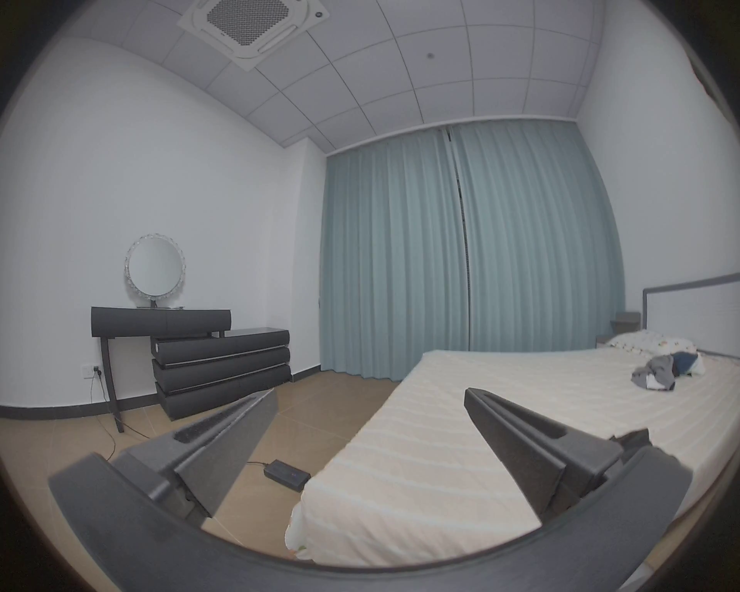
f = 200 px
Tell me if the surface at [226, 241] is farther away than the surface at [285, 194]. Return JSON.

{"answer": false}

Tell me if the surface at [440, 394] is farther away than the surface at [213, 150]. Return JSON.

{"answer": false}

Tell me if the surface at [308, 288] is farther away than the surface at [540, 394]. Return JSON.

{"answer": true}

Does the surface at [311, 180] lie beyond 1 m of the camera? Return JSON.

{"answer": true}

